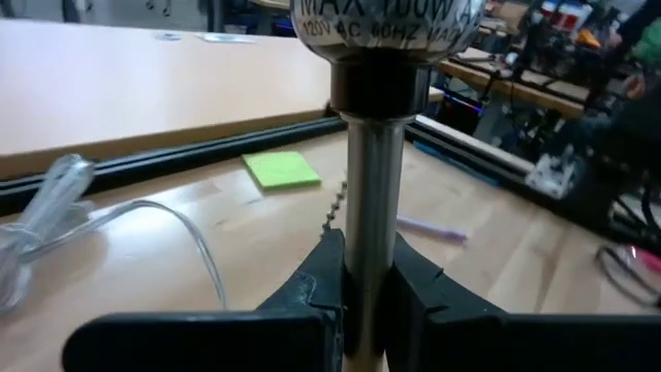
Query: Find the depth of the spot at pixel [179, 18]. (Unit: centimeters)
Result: 316.6 cm
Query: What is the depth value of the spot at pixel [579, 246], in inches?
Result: 16.8 in
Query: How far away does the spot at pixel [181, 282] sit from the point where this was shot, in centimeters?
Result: 25.4 cm
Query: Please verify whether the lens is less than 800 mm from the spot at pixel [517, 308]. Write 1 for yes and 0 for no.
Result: 1
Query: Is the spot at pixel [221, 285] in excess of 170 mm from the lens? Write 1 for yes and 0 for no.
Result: 1
